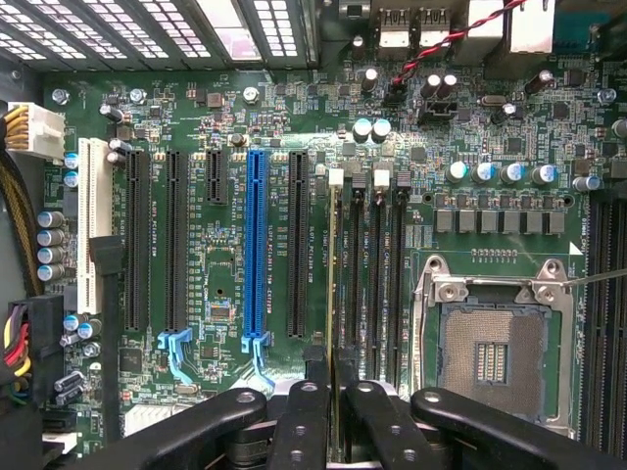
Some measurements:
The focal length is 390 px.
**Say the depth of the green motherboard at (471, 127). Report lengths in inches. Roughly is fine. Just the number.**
7

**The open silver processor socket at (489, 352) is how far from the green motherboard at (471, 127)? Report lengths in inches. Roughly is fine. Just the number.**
4

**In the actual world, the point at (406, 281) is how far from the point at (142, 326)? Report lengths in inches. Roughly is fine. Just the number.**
5

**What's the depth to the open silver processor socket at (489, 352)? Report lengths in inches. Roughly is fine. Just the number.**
7

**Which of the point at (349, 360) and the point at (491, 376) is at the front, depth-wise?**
point at (349, 360)

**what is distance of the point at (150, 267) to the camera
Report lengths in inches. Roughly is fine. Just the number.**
8

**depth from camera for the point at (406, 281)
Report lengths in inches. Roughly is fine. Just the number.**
7

